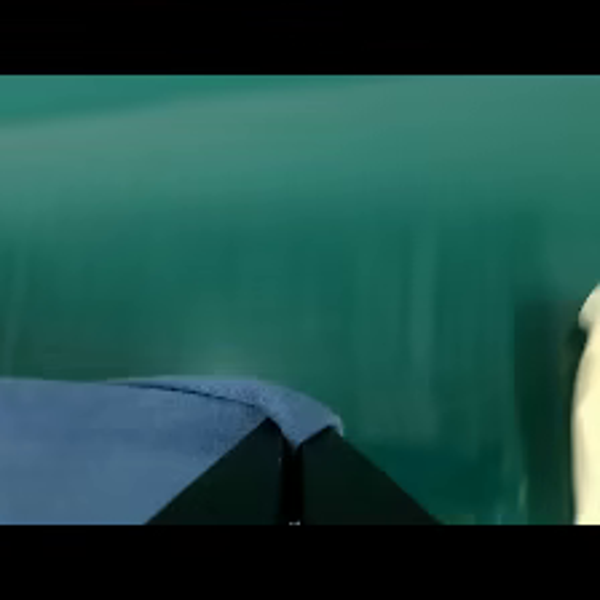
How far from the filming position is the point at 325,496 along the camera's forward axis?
12.1cm

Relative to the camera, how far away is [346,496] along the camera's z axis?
11.5 cm

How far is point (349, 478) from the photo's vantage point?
0.123 meters

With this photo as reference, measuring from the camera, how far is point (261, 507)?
0.110 meters
